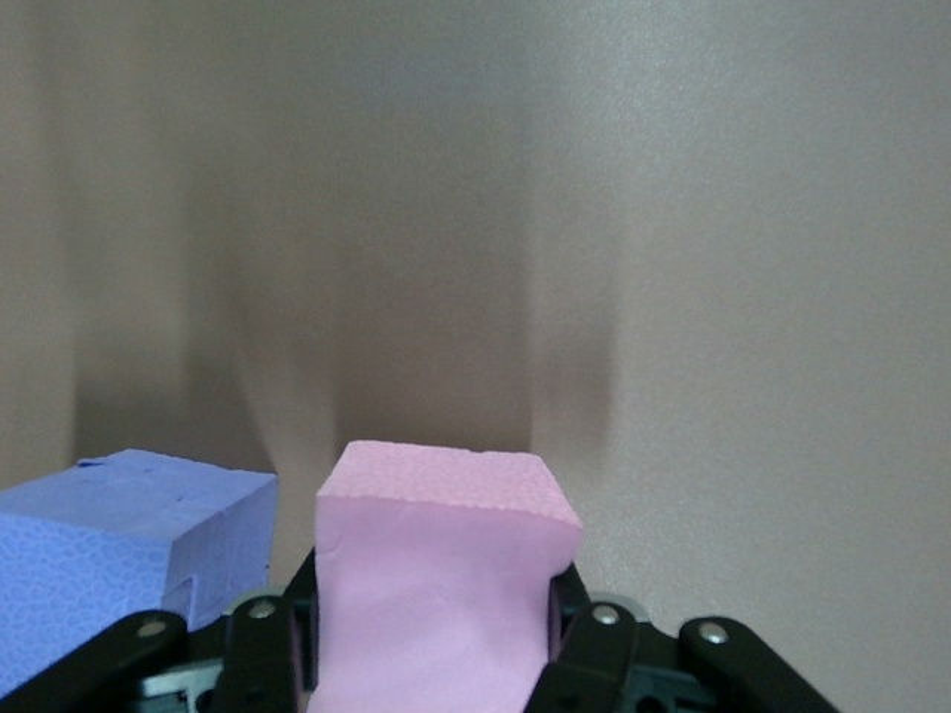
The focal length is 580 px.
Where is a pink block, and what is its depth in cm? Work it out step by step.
Pixel: (443, 542)
Endpoints: (319, 576), (549, 582)
Size in pixels = sqrt((549 - 319)**2 + (582 - 576)**2) = 230 px
True size ~ 5.0 cm
Depth = focal length * true size / size in pixels = 580 * 5.0 / 230 = 12.6 cm
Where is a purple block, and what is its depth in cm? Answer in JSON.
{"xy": [124, 534], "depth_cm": 14.3}
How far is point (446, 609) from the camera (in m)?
0.12
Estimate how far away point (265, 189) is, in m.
0.20
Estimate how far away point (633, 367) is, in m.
0.19
